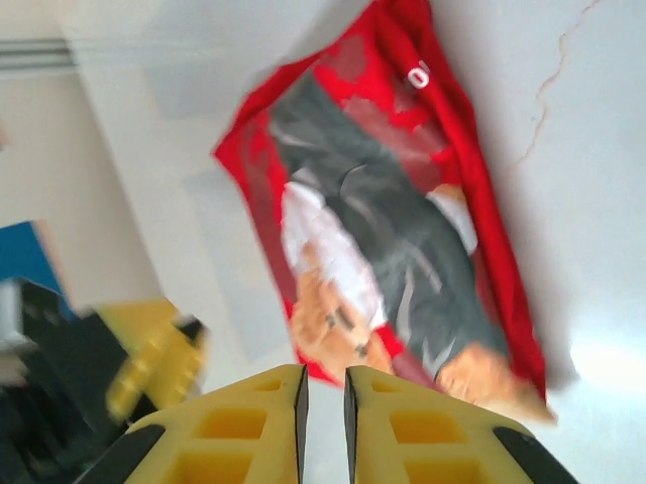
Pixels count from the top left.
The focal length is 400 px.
Q: Could you estimate how far the spot at pixel (20, 175) is from the camera in m? A rough figure will do. Leave out the unit.
A: 0.59
Q: Say the depth of the spot at pixel (204, 29). I need it in m. A rough figure will do. Leave out the unit.
A: 0.32
Q: What distance is the spot at pixel (117, 334) from the camera at in m? A rough figure will do. Leave out the unit.
A: 0.21
Q: Give me the depth of the spot at pixel (433, 240). I need it in m. A rough figure will do. Leave out the unit.
A: 0.19
